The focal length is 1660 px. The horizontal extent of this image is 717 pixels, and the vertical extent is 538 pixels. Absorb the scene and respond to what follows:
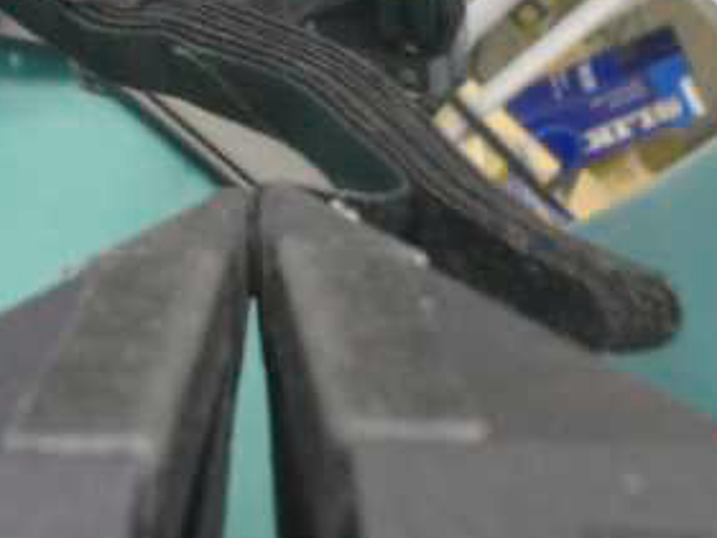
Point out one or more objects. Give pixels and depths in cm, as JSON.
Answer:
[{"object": "Velcro", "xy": [289, 80], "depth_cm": 19.1}]

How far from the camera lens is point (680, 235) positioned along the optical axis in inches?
33.20

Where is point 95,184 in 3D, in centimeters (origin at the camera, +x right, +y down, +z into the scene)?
(-10.2, -3.2, 63.4)

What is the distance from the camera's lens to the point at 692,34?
9.062ft

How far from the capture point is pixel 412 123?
0.619ft

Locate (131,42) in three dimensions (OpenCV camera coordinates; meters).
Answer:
(-0.028, -0.028, 0.200)

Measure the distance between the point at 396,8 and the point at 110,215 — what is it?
35.3 centimetres

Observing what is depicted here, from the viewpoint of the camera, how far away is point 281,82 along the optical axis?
19.2 cm

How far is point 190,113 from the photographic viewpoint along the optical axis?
2.369 ft

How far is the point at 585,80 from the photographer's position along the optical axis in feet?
9.035

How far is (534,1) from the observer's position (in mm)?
2957

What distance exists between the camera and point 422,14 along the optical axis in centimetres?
29.2
